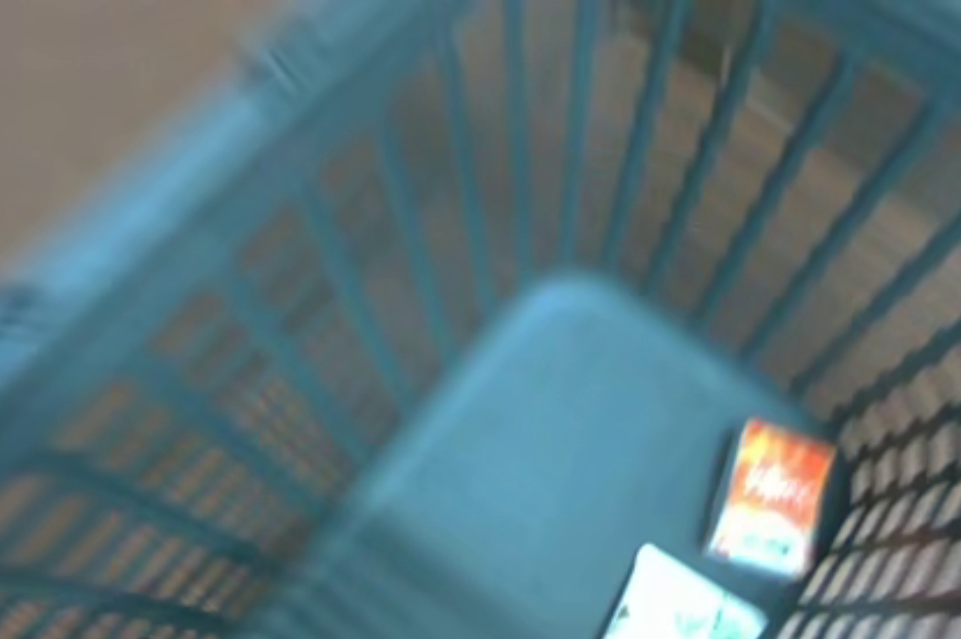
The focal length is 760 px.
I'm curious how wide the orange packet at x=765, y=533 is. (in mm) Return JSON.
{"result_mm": 55}
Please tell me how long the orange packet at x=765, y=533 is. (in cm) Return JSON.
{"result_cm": 7.9}
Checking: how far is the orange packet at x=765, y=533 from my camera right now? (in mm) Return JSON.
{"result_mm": 400}
